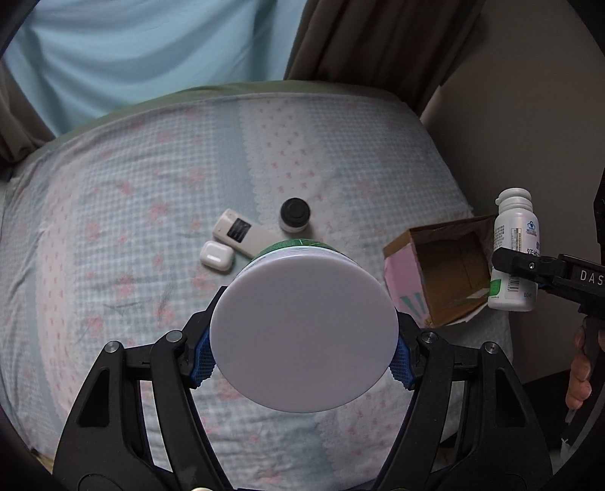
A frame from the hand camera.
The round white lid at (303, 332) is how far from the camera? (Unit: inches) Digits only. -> 2.8
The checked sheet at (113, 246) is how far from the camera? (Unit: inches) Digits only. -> 12.9
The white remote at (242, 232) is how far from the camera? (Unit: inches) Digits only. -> 14.7
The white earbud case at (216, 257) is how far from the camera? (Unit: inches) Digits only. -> 13.7
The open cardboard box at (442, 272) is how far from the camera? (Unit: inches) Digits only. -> 17.0
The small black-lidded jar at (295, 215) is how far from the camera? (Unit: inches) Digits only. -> 14.7
